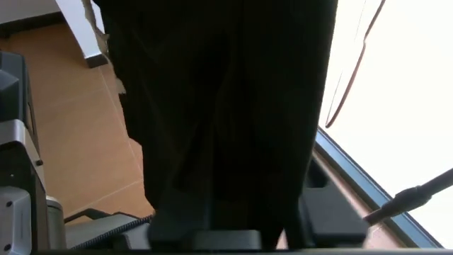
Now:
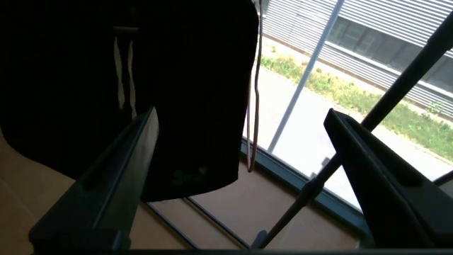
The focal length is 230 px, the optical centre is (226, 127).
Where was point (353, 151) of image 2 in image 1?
on the gripper
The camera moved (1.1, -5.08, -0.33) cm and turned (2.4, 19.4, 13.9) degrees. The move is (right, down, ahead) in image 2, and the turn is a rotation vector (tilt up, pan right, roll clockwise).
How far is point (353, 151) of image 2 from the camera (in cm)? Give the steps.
Match in image 1: it moves with the camera, so can't triangulate
Depth ~ 11.2 cm
